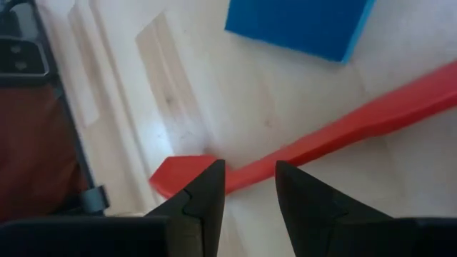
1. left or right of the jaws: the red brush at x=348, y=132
Right.
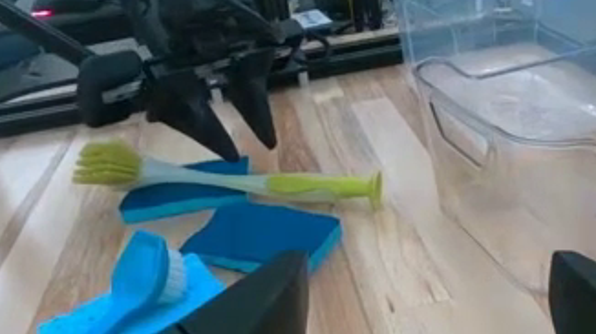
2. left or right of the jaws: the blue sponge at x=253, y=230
Left.
